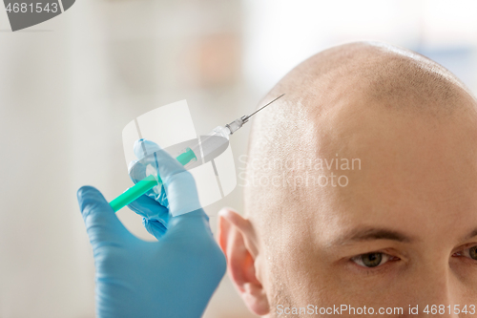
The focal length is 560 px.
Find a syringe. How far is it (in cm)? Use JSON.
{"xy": [188, 159], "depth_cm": 32.5}
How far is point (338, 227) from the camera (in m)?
0.300
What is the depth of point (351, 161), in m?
0.302
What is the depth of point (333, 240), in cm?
30.1
